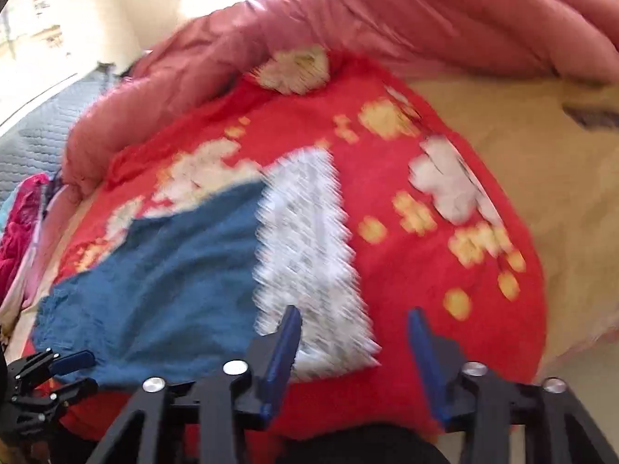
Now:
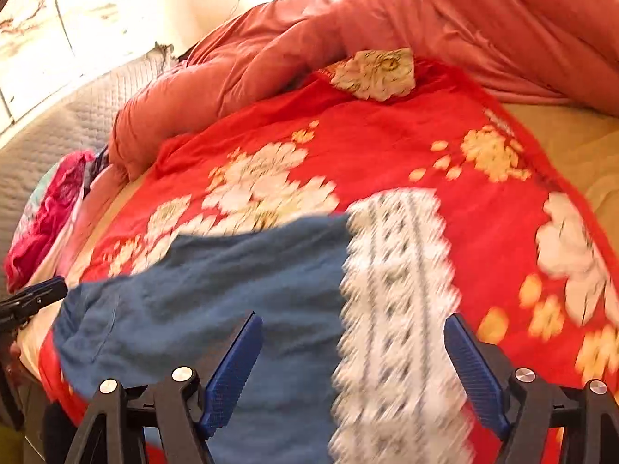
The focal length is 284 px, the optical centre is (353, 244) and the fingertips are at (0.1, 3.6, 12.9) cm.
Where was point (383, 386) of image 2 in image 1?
[289, 273]
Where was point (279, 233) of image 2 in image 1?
[212, 198]
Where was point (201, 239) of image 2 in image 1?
[153, 220]
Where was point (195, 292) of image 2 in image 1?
[151, 260]
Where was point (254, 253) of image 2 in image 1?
[195, 218]
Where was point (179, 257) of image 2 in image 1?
[135, 240]
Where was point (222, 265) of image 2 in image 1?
[171, 232]
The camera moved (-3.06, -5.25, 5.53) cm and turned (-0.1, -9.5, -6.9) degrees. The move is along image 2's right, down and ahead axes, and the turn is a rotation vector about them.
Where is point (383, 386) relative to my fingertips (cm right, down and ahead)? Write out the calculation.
In image 1: (289, 273)
Lens distortion: too large to triangulate
Depth ≈ 13.1 cm
Right of the camera ≈ 1.5 cm
Down from the camera ≈ 7.2 cm
From the fingertips = (right, down, depth) − fingertips = (1.5, 7.2, 13.1) − (0.1, 3.6, 12.9) = (1.4, 3.6, 0.2) cm
Between the fingers? no
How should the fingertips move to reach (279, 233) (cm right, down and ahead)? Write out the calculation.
In image 1: (212, 198)
Lens distortion: too large to triangulate
Depth ≈ 22.9 cm
Right of the camera = (x − centre x) × depth ÷ focal length = (279 − 353) × 22.9 ÷ 284 = -6.0 cm
Down from the camera = (y − centre y) × depth ÷ focal length = (233 − 244) × 22.9 ÷ 284 = -0.9 cm
From the fingertips = (right, down, depth) − fingertips = (-6.0, -0.9, 22.9) − (0.1, 3.6, 12.9) = (-6.1, -4.5, 10.0) cm
Between the fingers? no
